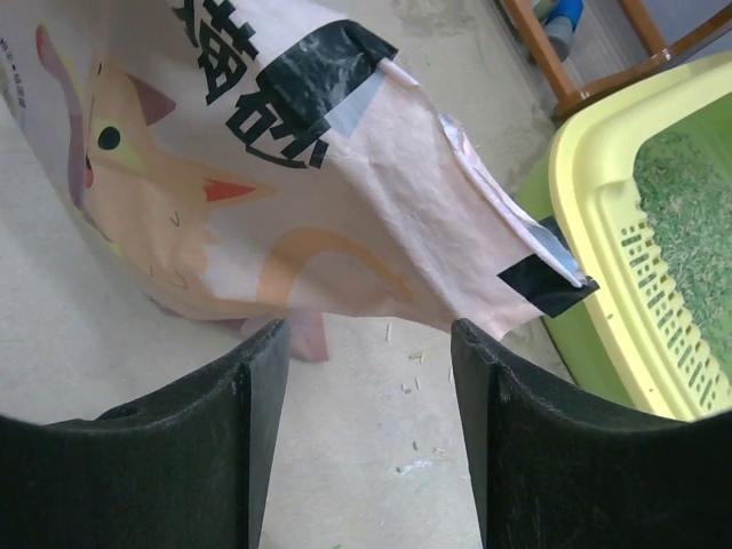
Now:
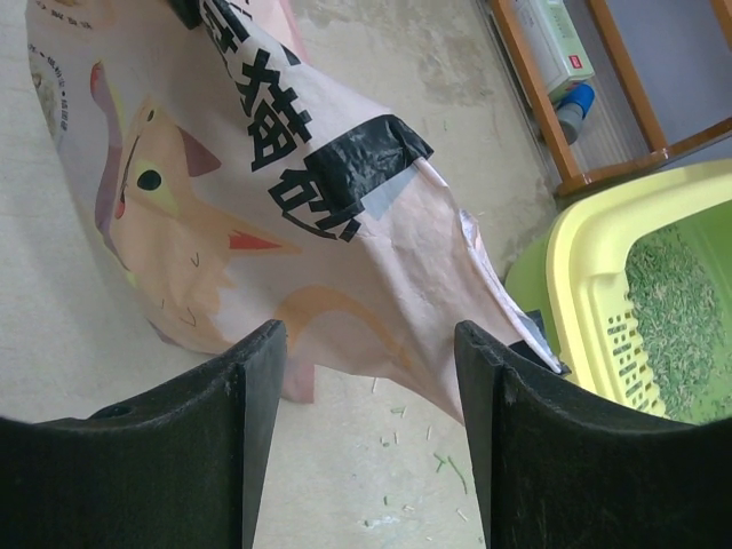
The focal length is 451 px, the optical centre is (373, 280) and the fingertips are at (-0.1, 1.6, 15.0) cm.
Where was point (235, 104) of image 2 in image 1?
[179, 36]
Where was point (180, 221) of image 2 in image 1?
[149, 179]
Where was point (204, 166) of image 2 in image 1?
[159, 111]
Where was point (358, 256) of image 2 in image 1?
[334, 183]
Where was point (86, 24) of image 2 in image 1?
out of view
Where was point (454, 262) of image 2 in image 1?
[443, 173]
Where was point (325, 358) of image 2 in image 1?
[326, 304]
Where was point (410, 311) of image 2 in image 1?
[401, 234]
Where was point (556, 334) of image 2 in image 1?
[570, 249]
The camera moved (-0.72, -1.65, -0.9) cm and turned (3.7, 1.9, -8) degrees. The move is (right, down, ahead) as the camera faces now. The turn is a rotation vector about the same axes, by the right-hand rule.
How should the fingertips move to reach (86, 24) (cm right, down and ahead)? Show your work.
In image 1: out of view, so can't triangulate
Depth ≈ 16.6 cm
Right of the camera ≈ -10.8 cm
Down from the camera ≈ -9.6 cm
From the fingertips = (right, down, depth) - fingertips = (-10.8, -9.6, 16.6) - (-0.1, 1.6, 15.0) = (-10.7, -11.2, 1.6) cm
Between the fingers? no
